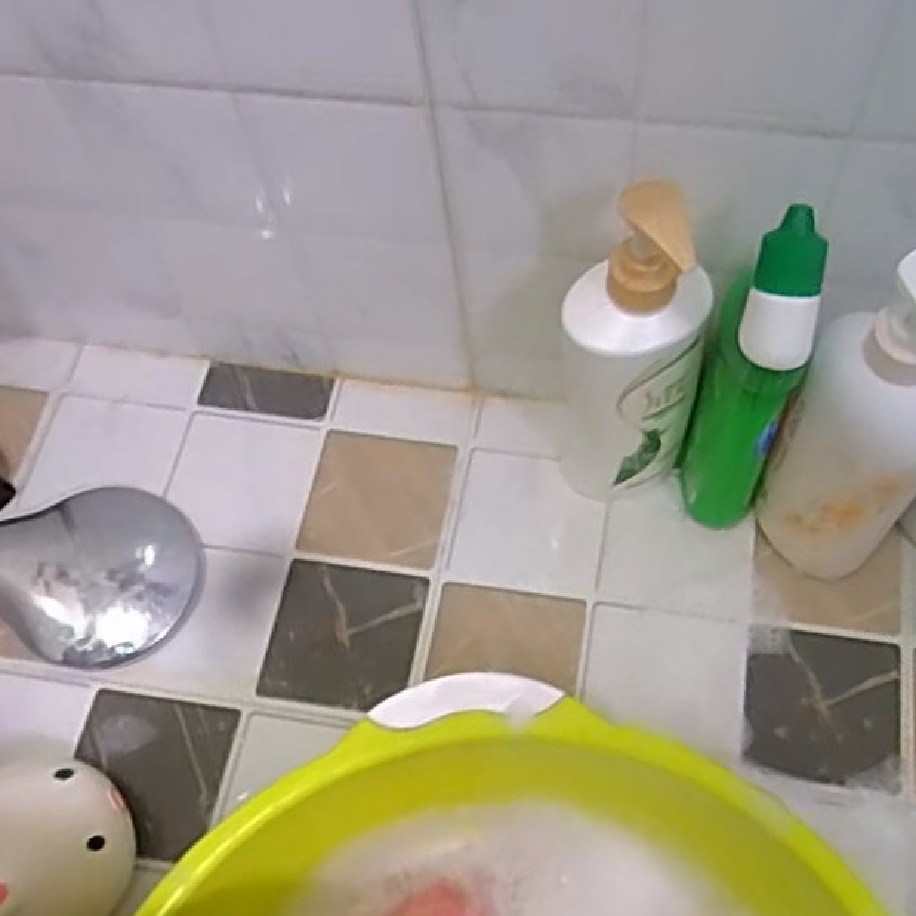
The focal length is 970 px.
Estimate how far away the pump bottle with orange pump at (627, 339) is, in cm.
55.0
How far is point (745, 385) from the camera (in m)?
0.507
